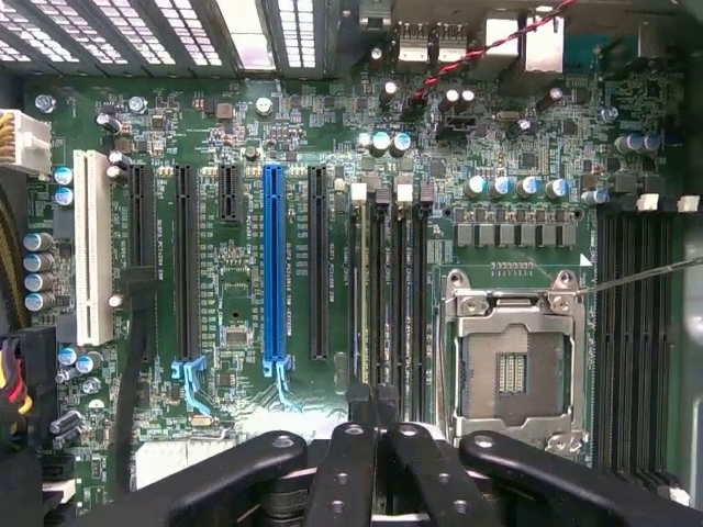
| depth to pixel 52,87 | 19.8 centimetres |
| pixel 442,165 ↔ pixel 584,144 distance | 7.4 centimetres |
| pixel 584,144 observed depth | 21.5 centimetres |
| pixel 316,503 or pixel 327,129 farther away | Pixel 327,129 |
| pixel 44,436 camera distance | 19.2 centimetres |
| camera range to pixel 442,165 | 21.0 centimetres |
